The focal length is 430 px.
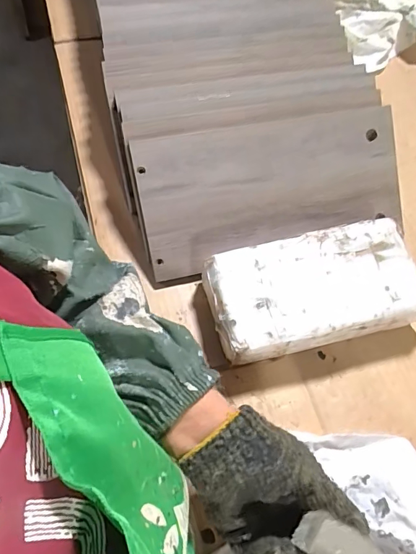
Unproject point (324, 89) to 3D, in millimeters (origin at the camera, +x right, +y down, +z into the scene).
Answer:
(131, -211, 487)

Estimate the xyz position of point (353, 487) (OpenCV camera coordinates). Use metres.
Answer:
(0.126, 0.182, 0.374)

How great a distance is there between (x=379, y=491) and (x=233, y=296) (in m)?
0.206

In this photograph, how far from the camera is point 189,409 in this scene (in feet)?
0.995

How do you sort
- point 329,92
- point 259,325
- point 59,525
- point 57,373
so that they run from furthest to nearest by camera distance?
point 329,92
point 259,325
point 57,373
point 59,525

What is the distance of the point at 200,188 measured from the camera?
1.498 feet

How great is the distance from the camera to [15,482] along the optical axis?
16.7 centimetres

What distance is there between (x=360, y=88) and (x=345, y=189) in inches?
4.66

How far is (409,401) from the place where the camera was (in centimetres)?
43.3

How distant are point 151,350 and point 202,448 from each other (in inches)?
2.98

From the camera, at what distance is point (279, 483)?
0.283 meters

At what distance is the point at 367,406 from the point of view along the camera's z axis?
427 mm

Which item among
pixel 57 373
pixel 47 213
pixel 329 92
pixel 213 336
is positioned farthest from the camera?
pixel 329 92

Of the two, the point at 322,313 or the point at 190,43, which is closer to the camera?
the point at 322,313

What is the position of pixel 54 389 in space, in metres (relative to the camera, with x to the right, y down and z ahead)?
(-0.069, 0.050, 0.193)

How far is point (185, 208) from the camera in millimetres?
457

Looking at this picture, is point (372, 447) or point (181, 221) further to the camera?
point (181, 221)

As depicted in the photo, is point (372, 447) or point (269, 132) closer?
point (372, 447)

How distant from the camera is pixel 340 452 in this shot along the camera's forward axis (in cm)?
40.3

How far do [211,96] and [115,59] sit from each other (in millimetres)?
115

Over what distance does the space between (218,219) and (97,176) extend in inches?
6.59

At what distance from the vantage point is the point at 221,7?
0.531 m

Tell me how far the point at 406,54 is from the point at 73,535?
29.33 inches
